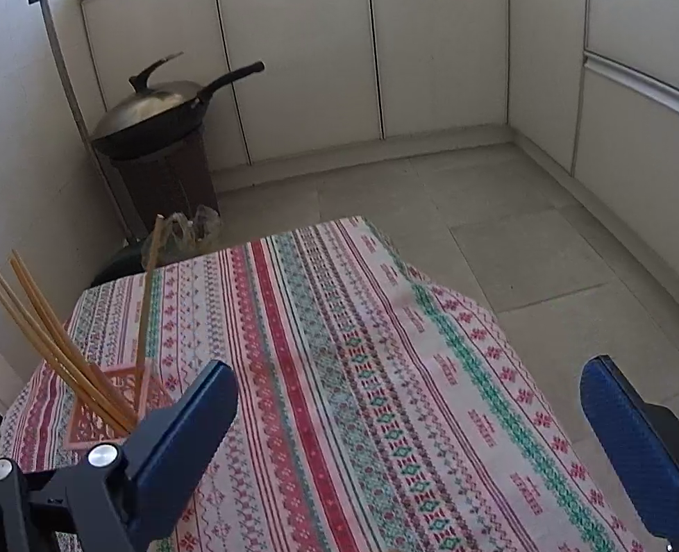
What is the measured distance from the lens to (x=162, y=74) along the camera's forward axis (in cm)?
101.3

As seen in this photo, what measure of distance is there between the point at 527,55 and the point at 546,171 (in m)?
0.349

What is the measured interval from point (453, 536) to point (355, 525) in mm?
73

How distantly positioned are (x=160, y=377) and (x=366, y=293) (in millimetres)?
244

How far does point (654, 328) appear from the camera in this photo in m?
0.636

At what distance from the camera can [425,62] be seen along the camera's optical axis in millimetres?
1078

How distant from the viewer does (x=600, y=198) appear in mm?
824

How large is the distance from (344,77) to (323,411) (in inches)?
38.67

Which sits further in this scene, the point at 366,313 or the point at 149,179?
the point at 149,179

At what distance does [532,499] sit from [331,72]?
1.104m

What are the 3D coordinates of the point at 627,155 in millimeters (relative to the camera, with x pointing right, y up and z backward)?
(561, 234, -681)

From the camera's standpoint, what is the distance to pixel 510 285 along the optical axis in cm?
81.0

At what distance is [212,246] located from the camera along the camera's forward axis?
100.3cm

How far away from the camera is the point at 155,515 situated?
0.072 m

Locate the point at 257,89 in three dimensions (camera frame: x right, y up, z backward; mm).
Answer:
(-239, 504, -1087)

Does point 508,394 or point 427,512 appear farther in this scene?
point 508,394

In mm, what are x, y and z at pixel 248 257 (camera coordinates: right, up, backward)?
(-120, 23, -555)

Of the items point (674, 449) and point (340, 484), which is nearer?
point (674, 449)

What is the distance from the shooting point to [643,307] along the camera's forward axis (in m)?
0.679

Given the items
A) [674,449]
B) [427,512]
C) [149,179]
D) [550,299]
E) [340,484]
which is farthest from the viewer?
[149,179]

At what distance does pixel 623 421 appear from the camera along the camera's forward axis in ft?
0.255

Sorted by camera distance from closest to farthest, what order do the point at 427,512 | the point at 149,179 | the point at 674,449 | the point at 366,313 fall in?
the point at 674,449
the point at 427,512
the point at 366,313
the point at 149,179

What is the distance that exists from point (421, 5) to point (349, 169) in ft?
1.764
